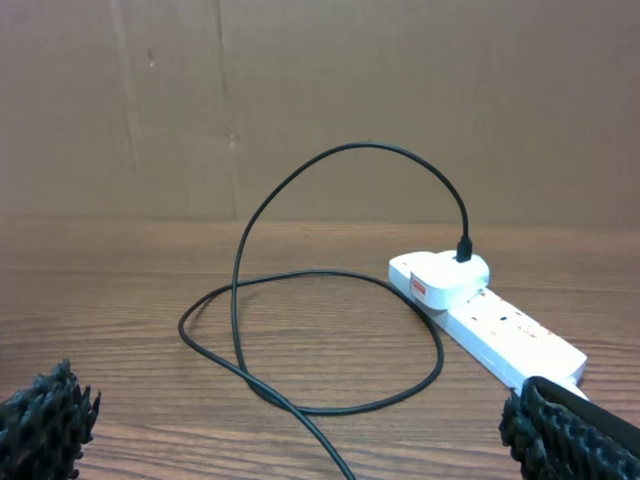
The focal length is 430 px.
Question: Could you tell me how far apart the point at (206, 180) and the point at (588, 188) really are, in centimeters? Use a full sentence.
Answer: From the point at (206, 180) to the point at (588, 188) it is 53cm.

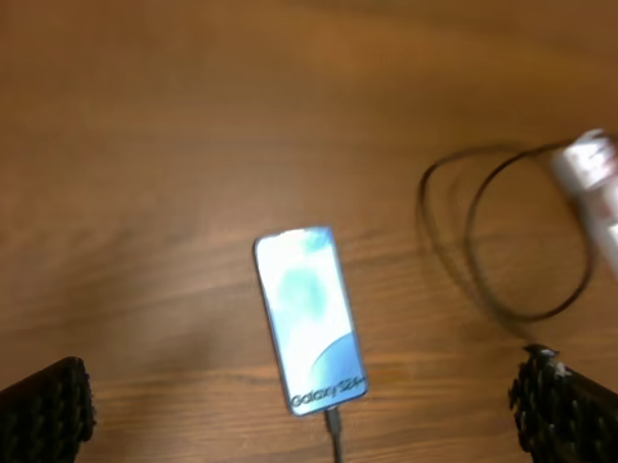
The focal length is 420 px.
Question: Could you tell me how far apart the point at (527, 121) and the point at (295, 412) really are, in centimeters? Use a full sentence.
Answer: From the point at (527, 121) to the point at (295, 412) it is 44cm.

